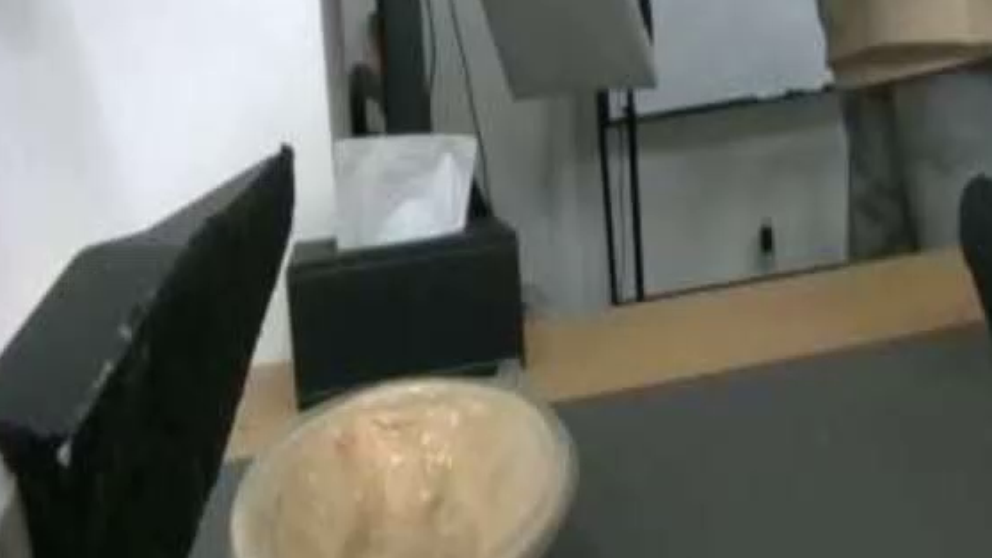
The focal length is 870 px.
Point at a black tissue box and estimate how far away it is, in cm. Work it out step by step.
Location: (431, 306)
Opposite edges: (292, 327), (521, 296)
Size in pixels = sqrt((521 - 292)**2 + (327 - 296)**2) = 231 px
Physical size ~ 19.8 cm
Distance from the camera = focal length * physical size / size in pixels = 870 * 19.8 / 231 = 74.6 cm
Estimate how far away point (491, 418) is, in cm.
47.9
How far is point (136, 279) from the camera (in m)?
0.092
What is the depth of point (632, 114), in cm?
245.6
